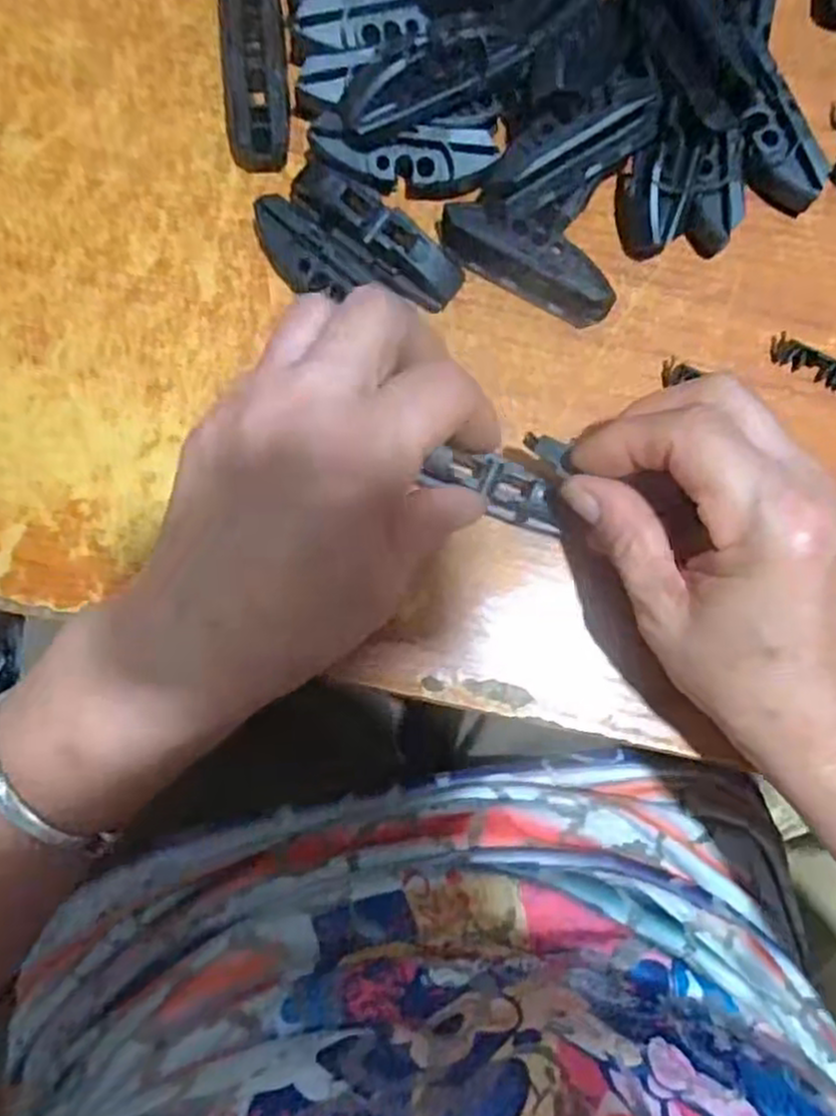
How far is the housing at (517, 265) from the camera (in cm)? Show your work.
Opposite edges: (442, 212), (613, 306)
Physical size ≈ 7.5 cm
Size in pixels = √((613 - 442)² + (306 - 212)²) = 195 px
Focal length ≈ 780 px
Distance from the camera = focal length · physical size / size in pixels = 780 · 7.5 / 195 = 30.0 cm
